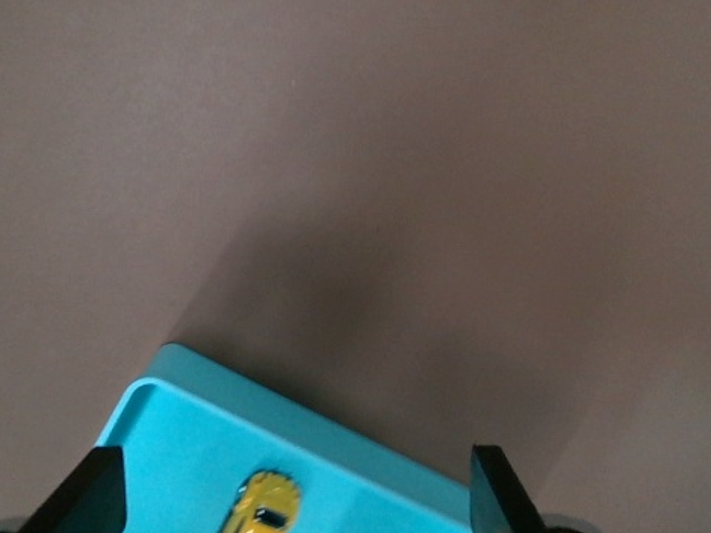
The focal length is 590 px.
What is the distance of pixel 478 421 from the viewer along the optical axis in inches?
19.44

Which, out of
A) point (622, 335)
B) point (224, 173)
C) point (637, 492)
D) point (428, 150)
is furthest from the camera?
point (637, 492)

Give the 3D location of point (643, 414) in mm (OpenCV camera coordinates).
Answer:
(253, 129, 528)

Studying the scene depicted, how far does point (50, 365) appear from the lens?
1.358ft

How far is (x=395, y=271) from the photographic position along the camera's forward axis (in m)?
0.455

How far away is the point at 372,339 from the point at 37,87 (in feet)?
0.983

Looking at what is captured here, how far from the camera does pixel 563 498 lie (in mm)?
526

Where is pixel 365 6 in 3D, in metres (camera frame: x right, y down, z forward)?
(0.007, -0.188, 0.414)

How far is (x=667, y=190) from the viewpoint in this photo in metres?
0.492

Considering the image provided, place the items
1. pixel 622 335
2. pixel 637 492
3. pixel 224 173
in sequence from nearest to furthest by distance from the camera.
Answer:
pixel 224 173
pixel 622 335
pixel 637 492

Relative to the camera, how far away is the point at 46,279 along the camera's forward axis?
0.403m

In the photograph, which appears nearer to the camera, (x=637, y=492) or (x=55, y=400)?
(x=55, y=400)

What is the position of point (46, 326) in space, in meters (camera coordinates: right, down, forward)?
(-0.219, 0.042, 0.409)

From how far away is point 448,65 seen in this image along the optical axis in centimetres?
43.5

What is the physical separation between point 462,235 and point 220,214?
18.6 cm

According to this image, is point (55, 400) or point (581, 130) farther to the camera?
point (581, 130)

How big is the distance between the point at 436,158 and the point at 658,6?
0.220m

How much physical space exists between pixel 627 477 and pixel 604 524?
0.047 meters

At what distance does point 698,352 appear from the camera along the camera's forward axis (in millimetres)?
528

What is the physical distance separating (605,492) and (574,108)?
1.104 feet

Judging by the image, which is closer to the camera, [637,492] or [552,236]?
[552,236]

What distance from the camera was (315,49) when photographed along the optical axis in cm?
41.3

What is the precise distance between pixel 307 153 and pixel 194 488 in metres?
0.268
